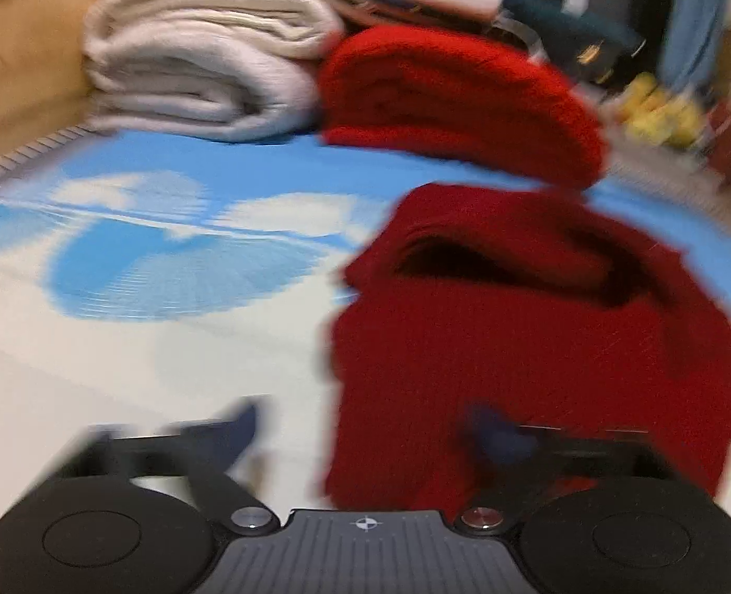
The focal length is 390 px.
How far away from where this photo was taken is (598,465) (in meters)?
0.071

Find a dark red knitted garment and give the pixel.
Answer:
(540, 338)

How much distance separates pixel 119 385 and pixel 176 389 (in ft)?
0.132

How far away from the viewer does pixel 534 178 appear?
27.99 inches

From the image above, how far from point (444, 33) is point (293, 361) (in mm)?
685

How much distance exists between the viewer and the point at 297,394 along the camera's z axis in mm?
227

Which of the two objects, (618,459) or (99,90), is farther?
(99,90)

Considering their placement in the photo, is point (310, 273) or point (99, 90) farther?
point (99, 90)

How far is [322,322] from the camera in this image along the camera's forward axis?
0.283 metres

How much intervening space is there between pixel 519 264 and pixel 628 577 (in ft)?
0.743

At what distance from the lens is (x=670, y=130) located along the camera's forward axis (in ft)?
3.363

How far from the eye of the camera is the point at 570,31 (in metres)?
0.654

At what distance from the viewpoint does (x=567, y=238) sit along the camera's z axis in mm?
265

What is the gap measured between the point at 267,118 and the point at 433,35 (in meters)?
0.343

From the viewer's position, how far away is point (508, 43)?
66.1cm

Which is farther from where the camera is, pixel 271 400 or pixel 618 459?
pixel 271 400

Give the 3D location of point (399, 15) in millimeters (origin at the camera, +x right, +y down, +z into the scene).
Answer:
(68, -578, 653)

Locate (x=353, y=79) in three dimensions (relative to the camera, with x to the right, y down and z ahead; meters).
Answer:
(-0.022, -0.393, 0.631)
